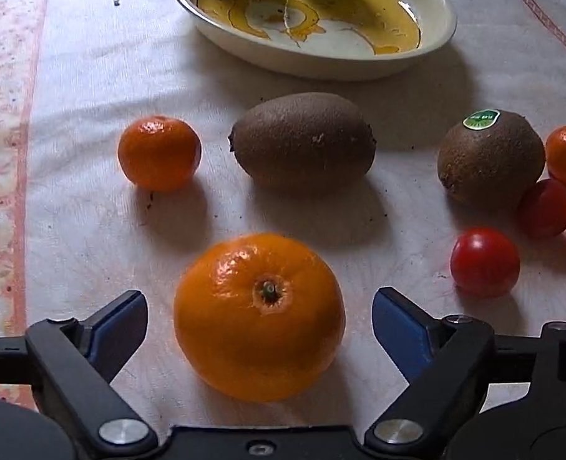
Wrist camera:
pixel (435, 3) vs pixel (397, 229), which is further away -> I'd go with pixel (435, 3).
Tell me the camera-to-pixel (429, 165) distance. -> Estimated at 24.6cm.
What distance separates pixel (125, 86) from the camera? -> I'd estimate 24.9cm.
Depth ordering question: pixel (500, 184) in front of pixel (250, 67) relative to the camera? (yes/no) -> Yes
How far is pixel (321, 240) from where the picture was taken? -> 21.0cm.
